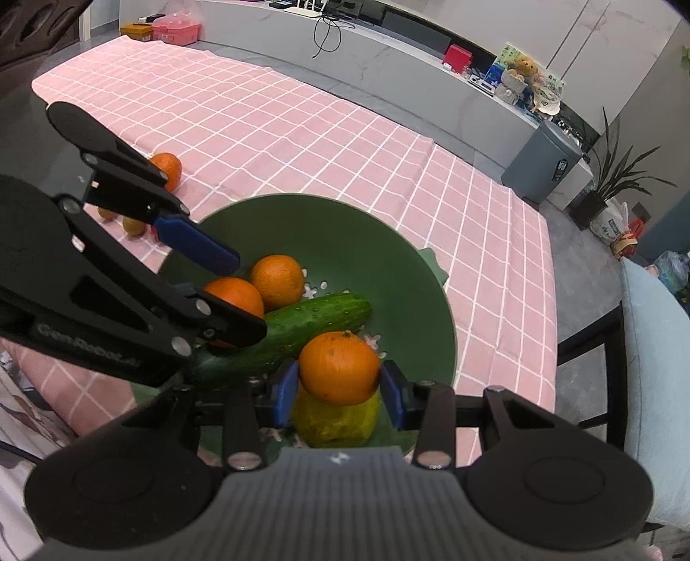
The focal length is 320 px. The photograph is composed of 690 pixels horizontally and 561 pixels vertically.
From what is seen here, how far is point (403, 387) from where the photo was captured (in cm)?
11.1

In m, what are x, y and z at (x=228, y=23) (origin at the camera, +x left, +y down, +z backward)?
(0.656, -1.583, -1.337)

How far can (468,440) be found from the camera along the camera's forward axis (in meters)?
0.251

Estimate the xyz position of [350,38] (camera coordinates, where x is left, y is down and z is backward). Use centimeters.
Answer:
(-5.6, -125.9, -125.3)

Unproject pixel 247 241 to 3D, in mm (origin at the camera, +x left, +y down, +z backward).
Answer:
(69, -38, -236)

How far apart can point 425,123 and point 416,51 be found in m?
0.420

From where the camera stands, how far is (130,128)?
1.098ft

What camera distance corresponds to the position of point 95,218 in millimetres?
260

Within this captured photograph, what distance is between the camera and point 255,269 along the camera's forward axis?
24.1 centimetres

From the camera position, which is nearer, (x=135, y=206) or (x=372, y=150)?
(x=135, y=206)

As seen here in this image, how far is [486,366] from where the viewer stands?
29.8 cm

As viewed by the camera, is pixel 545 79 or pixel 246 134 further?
pixel 545 79

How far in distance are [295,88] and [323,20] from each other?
127.2 cm

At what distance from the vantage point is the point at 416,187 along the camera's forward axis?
418 mm

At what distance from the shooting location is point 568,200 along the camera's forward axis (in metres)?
1.398

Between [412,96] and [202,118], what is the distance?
136.4cm

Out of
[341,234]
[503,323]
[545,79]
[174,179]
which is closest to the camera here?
[341,234]

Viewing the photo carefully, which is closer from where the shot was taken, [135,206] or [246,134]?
[135,206]

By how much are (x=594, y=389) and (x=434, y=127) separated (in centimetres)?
142.3

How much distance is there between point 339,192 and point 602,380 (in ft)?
4.180

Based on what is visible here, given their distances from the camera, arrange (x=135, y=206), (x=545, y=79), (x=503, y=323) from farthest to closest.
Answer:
(x=545, y=79) > (x=503, y=323) > (x=135, y=206)

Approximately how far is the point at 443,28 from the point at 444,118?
0.564 meters

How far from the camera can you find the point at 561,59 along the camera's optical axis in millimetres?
1045
